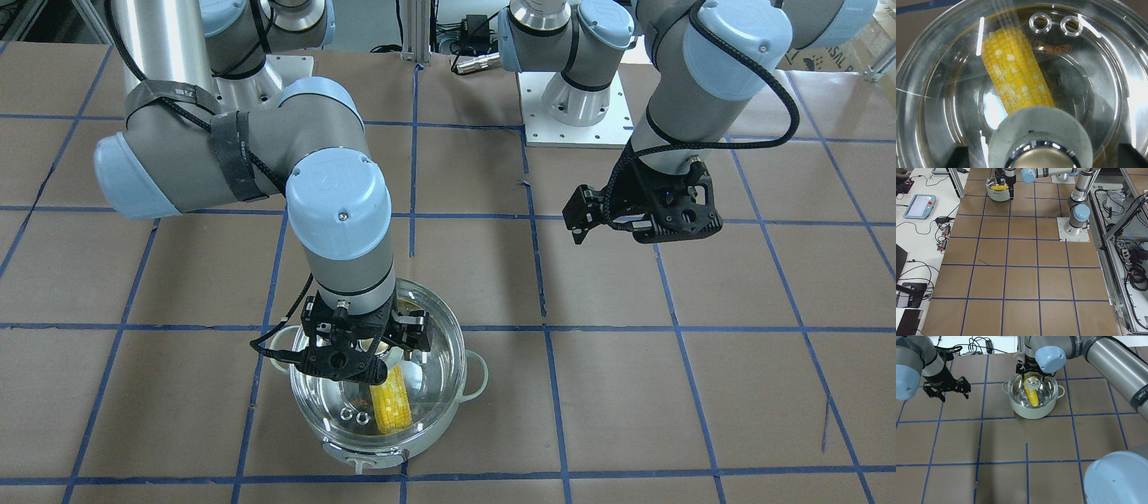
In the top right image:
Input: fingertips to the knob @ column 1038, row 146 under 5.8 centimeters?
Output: Yep
